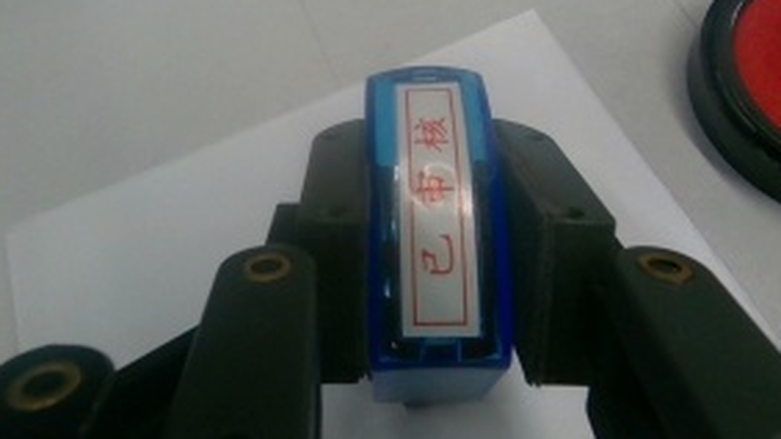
1. For a 23 mm opening, is the white label narrow enough? Reply YES or NO.
YES.
2. Tell me the actual length of the white label. In millimeters, please.
39
